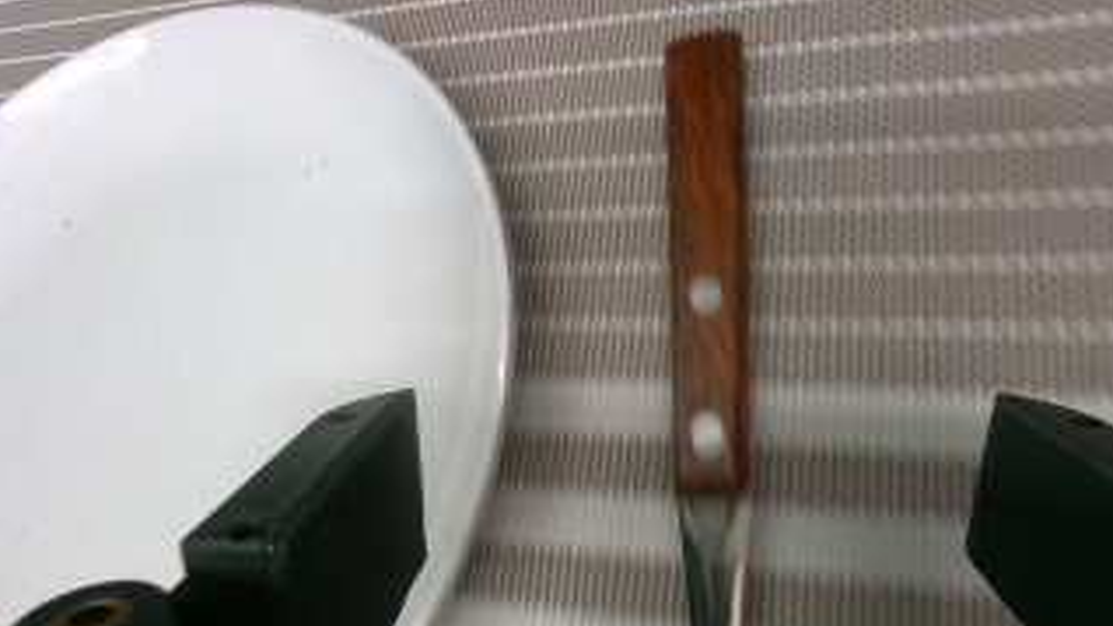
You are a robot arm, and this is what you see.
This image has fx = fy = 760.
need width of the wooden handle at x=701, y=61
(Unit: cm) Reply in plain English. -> Looks like 1.3 centimetres.
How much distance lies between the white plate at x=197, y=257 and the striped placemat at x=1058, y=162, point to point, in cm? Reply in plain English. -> It comes to 19.2 centimetres.
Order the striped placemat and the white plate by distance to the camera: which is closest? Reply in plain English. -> The striped placemat is nearer the lens.
